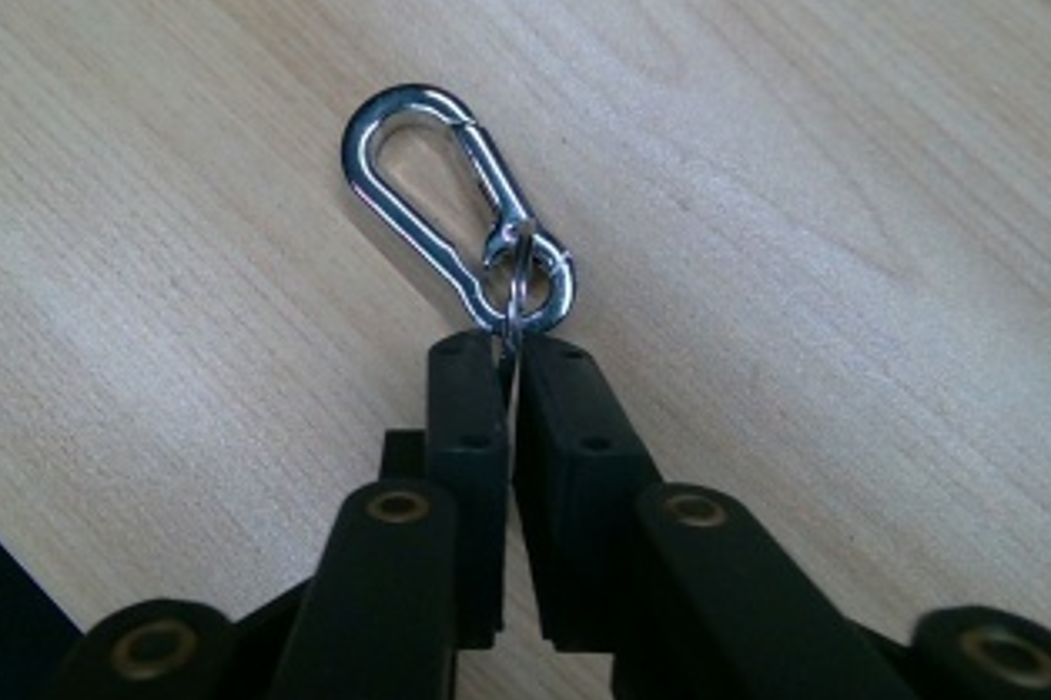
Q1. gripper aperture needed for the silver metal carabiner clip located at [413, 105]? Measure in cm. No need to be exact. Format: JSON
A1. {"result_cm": 2}

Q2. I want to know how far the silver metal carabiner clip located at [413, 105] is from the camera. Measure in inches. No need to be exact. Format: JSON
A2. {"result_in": 5}

